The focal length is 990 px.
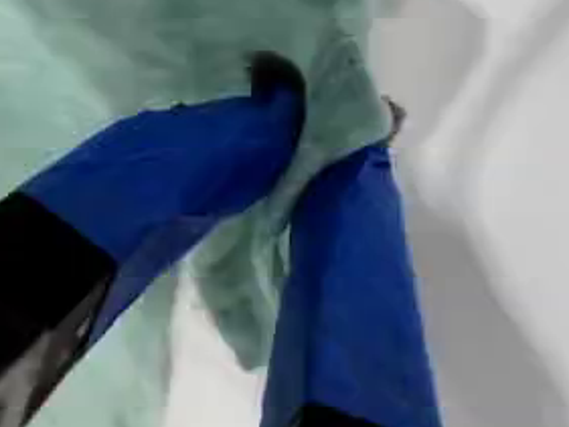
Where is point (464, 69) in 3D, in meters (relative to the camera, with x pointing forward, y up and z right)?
(0.169, 0.025, 0.031)

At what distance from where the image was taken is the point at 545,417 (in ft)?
0.647

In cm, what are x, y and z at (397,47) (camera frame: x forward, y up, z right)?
(17.2, 2.9, 2.0)

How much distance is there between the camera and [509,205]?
179 millimetres

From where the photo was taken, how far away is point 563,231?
17.7 cm

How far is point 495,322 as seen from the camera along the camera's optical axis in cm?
19.1

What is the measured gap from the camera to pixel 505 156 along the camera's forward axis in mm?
175

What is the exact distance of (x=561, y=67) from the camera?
0.537ft

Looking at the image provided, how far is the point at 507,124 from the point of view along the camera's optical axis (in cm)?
17.2

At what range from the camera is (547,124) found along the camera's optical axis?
169 millimetres

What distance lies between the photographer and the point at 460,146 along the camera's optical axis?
177 millimetres
